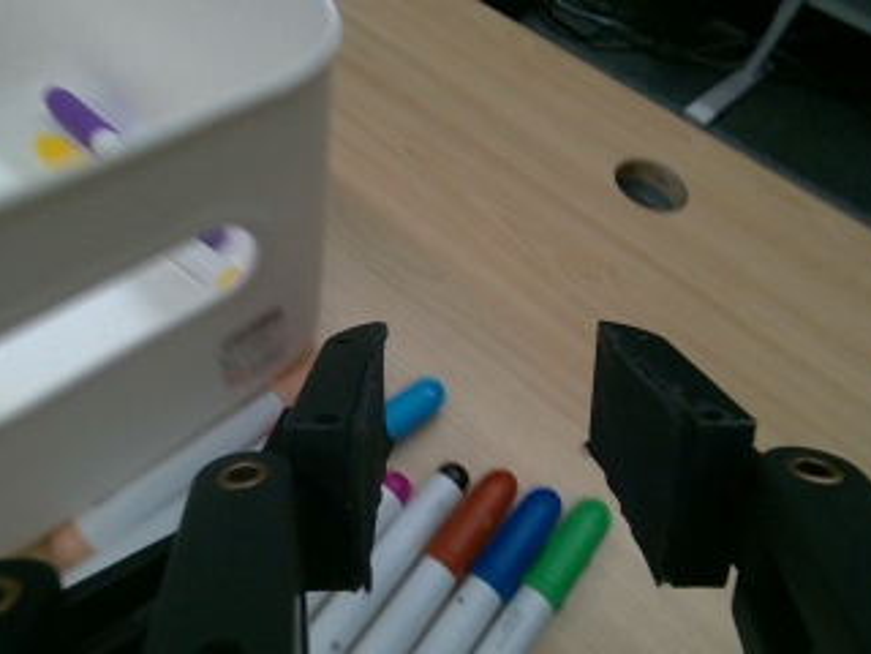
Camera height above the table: 23.2 cm.
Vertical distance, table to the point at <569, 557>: 1.6 cm.
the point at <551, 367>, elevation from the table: 0.0 cm.
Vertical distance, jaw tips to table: 13.8 cm.
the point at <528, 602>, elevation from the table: 1.5 cm.
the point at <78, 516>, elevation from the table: 1.5 cm.
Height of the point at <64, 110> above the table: 1.9 cm.
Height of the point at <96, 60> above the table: 3.3 cm.
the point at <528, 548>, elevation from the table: 1.6 cm.
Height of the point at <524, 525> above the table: 1.7 cm.
